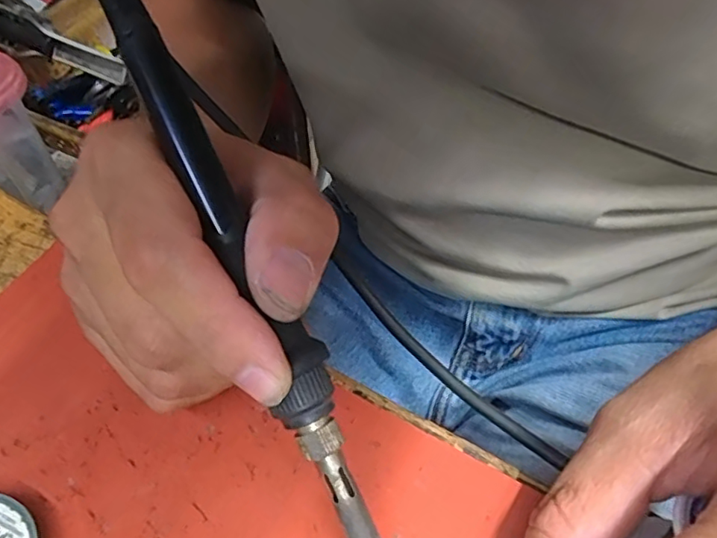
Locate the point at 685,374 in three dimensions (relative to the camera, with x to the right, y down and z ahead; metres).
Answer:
(0.087, 0.029, 0.160)

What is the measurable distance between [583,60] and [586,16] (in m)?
0.019

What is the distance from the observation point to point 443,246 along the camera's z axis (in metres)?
0.345

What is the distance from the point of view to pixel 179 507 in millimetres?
177

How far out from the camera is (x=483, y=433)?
0.368 metres

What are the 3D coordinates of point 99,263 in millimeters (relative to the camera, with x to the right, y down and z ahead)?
(-74, -2, 153)

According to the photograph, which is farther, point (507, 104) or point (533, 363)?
point (533, 363)

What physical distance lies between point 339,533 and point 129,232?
11.3 cm

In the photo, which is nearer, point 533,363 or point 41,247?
point 41,247

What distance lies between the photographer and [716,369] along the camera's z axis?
6.04 inches

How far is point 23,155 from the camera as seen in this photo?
0.437 m

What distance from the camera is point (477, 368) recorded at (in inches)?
15.55

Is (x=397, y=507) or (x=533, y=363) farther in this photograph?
(x=533, y=363)

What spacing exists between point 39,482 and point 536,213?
0.257 metres

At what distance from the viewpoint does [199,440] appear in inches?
7.54

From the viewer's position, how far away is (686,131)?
25.4cm

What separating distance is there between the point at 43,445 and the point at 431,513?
140mm

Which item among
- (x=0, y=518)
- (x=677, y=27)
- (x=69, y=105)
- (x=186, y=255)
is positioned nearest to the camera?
(x=186, y=255)

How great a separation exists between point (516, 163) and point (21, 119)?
374mm

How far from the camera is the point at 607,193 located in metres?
0.289

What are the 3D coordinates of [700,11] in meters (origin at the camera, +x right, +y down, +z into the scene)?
(0.114, -0.085, 0.214)

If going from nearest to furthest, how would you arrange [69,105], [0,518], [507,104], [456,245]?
[0,518]
[507,104]
[456,245]
[69,105]

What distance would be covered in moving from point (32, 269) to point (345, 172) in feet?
0.620
